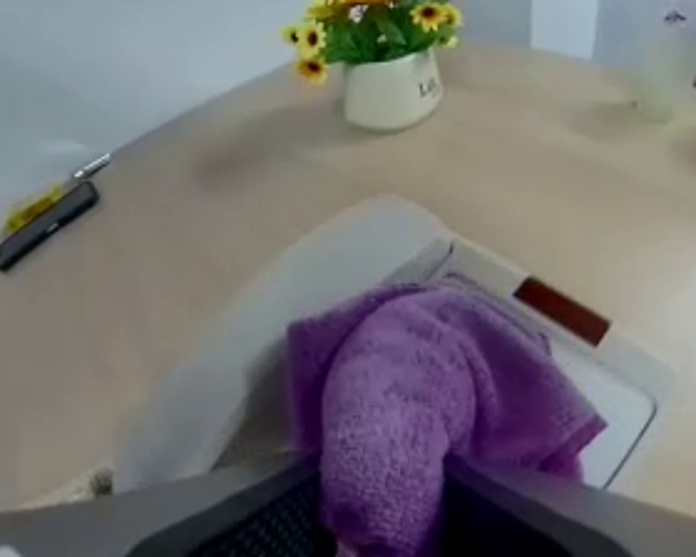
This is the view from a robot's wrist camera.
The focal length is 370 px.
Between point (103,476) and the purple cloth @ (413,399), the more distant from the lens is point (103,476).
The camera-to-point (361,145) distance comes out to 40.3cm.
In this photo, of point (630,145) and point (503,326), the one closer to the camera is point (503,326).
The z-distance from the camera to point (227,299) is 28.7cm.
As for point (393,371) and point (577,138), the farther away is point (577,138).
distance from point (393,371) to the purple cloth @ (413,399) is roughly 1.0cm
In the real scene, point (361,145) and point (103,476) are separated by 37.6cm, point to point.
